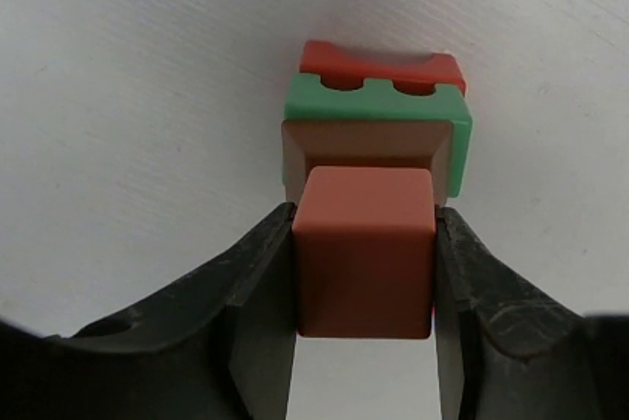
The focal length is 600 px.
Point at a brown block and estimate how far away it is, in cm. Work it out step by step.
Location: (417, 145)
Endpoints: (284, 160), (449, 163)
Apparent size = sqrt((449 - 284)^2 + (163 - 160)^2) = 165 px
Physical size: about 4.8 cm
Depth = focal length * physical size / apparent size = 600 * 4.8 / 165 = 17.5 cm
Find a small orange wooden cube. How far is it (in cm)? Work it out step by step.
Location: (365, 218)
Endpoints: (362, 337), (365, 168)
Apparent size = sqrt((365 - 362)^2 + (337 - 168)^2) = 169 px
Physical size: about 3.9 cm
Depth = focal length * physical size / apparent size = 600 * 3.9 / 169 = 13.8 cm
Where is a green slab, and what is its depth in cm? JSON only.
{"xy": [312, 101], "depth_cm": 17.6}
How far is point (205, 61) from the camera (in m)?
0.235
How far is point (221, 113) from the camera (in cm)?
24.5
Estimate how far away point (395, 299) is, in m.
0.129
